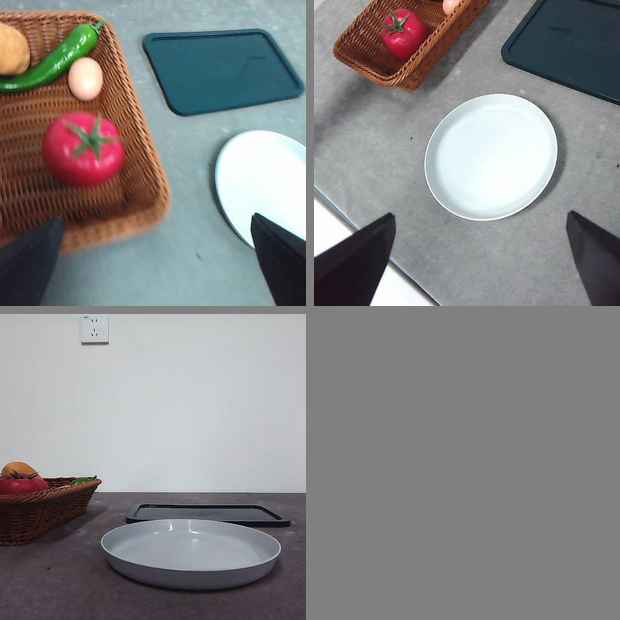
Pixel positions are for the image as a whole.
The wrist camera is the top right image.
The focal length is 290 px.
### Fingertips to the white plate near [491, 156]: how far? (in m)
Close to 0.278 m.

